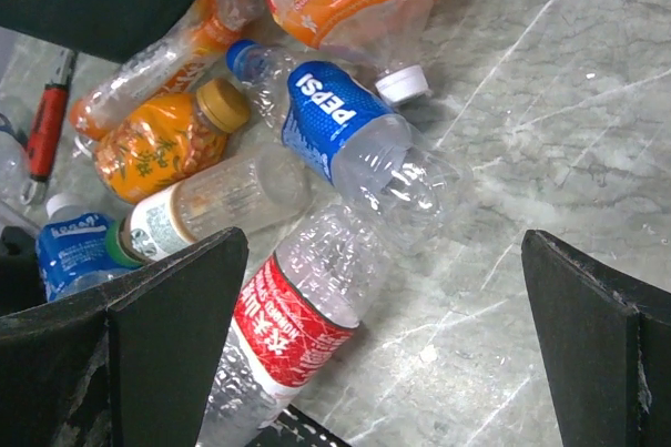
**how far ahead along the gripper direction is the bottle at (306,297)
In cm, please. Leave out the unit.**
3.9

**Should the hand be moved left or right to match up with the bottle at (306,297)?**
left

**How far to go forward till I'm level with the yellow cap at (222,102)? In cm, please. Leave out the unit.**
18.8

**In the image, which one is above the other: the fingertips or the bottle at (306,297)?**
the fingertips

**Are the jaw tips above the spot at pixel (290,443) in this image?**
yes

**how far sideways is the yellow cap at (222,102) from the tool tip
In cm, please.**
12.7 to the left

